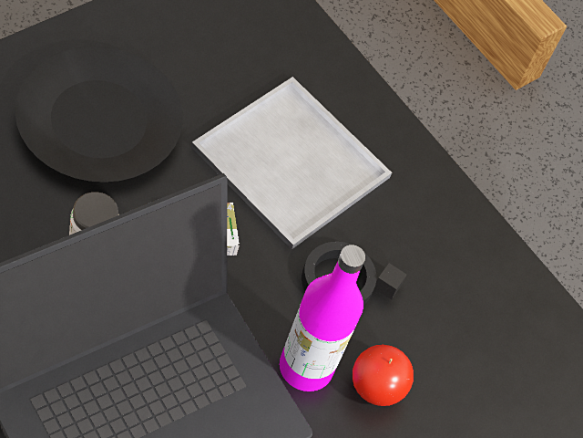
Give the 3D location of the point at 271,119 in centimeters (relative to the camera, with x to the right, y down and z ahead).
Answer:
(-3.0, -15.1, 210.5)

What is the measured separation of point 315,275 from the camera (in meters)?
1.98

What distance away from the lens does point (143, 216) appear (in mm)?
1728

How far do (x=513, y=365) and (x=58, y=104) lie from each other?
765 millimetres

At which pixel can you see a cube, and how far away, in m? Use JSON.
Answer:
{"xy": [390, 281], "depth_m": 1.958}

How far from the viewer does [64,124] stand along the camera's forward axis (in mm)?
2033

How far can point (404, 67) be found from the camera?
3.30 meters

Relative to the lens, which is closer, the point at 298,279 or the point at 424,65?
the point at 298,279

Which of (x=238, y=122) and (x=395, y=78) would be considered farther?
(x=395, y=78)

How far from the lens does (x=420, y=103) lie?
3250 mm

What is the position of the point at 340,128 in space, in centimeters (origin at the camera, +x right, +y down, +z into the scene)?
(7.4, -13.8, 210.7)

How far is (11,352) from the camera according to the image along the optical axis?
5.738ft

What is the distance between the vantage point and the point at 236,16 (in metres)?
2.20

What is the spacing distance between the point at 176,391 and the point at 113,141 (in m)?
0.41

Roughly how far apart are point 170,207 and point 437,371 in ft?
1.51

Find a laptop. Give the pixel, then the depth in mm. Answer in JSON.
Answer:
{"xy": [137, 333], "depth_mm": 1866}

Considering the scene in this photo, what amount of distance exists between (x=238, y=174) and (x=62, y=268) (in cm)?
41.3

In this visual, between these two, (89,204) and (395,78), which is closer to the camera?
(89,204)

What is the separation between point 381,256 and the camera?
2.01m
